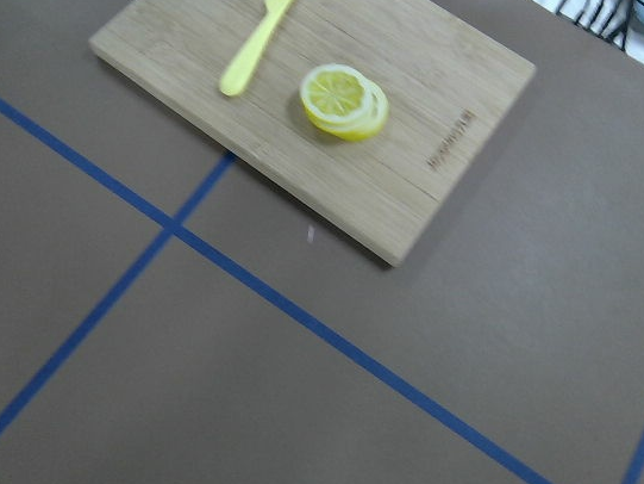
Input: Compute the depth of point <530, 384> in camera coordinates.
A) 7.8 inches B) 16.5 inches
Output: B)
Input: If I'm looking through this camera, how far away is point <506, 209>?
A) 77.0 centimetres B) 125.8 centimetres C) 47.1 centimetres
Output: C)
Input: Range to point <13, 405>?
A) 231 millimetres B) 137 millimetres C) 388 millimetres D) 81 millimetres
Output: C)
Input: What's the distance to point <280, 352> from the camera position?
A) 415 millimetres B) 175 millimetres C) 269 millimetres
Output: A)
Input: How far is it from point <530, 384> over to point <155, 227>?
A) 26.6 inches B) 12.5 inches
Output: B)
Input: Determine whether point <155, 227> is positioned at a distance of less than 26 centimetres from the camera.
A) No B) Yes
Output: A)
